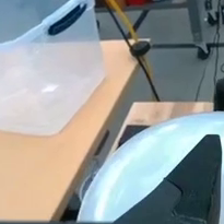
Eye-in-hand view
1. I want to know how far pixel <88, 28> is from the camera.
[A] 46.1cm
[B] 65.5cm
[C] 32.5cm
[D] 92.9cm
D
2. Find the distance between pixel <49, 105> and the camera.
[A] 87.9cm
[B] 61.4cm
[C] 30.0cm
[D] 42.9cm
A
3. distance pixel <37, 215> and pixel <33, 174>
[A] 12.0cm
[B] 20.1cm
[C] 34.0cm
A
